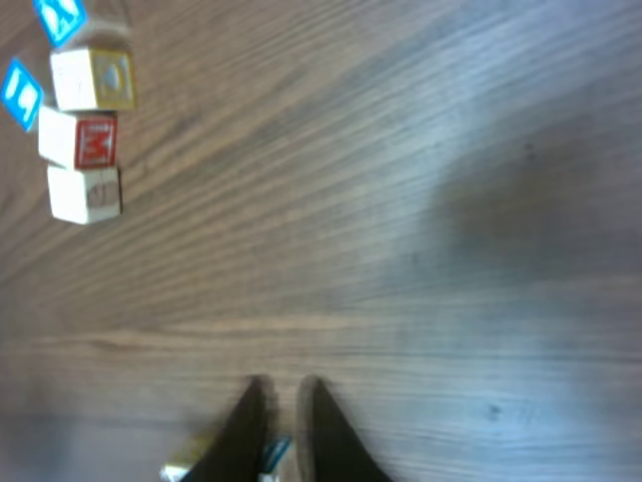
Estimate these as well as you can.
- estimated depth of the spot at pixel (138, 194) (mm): 262
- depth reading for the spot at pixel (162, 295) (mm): 276
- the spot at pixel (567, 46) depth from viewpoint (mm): 165
